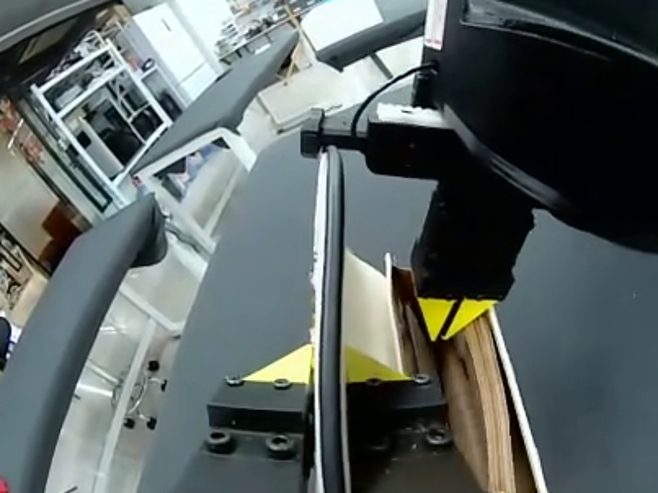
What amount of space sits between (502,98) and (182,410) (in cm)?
44.8

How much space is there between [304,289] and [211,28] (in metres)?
5.934

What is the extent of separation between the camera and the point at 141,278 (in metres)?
2.570

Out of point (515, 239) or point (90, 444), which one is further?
point (90, 444)

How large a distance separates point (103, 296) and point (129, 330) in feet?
4.399

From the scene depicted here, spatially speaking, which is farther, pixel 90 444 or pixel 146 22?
pixel 146 22

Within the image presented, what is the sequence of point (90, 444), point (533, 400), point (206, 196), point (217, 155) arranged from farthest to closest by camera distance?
point (217, 155) → point (206, 196) → point (90, 444) → point (533, 400)

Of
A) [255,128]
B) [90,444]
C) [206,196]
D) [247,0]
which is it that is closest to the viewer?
[90,444]

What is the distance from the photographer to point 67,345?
0.672 m

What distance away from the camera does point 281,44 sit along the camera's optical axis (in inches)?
81.34

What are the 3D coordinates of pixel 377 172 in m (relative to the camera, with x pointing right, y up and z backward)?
(0.016, 0.024, -0.112)

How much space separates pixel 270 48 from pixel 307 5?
288.6 cm

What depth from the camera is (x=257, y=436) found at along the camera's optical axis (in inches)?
2.88

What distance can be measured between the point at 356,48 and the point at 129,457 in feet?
7.236

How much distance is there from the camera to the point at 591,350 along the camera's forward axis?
20.7 cm

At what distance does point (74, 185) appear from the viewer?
8.120 feet

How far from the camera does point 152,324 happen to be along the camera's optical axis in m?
1.630

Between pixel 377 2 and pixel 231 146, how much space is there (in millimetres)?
1223

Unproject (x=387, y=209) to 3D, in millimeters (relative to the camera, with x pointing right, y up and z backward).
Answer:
(75, 47, -438)

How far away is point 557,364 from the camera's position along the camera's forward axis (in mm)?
219

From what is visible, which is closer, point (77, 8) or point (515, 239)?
point (515, 239)

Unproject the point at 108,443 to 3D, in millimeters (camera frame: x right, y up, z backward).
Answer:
(-1028, -953, -1190)

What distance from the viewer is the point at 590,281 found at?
0.792ft
